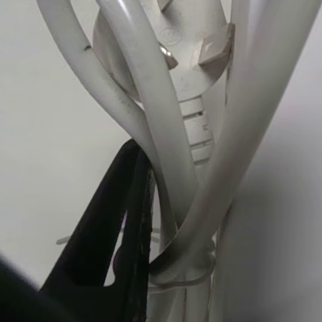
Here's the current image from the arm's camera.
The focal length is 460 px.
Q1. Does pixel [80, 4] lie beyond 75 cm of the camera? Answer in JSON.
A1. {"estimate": false}

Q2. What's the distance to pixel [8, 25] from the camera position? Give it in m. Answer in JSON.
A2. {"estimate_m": 0.319}

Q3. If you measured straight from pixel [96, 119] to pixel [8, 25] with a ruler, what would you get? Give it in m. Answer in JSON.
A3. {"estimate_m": 0.088}

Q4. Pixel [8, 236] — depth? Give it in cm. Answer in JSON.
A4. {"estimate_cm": 35.8}

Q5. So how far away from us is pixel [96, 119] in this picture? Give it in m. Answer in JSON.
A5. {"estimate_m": 0.310}

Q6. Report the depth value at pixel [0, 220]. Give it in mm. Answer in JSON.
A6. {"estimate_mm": 357}

